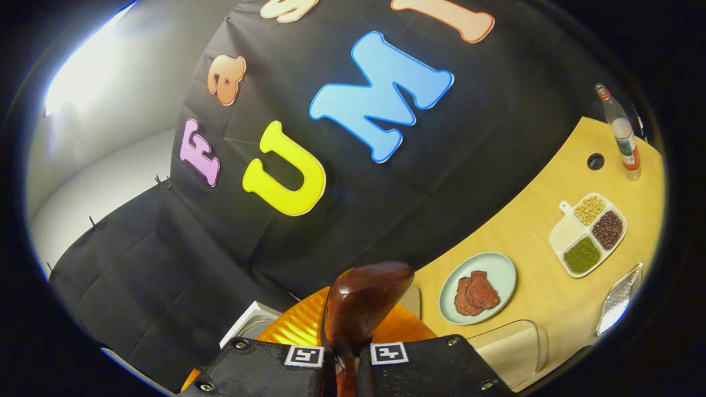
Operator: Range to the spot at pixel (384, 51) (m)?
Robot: It's 0.426 m away.
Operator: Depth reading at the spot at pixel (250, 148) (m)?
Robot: 0.659 m or so.
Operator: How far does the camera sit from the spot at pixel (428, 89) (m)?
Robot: Roughly 0.447 m.
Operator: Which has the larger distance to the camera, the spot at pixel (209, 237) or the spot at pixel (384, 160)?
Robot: The spot at pixel (209, 237) sits farther back.
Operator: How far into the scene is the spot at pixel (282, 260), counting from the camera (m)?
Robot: Depth: 0.809 m.
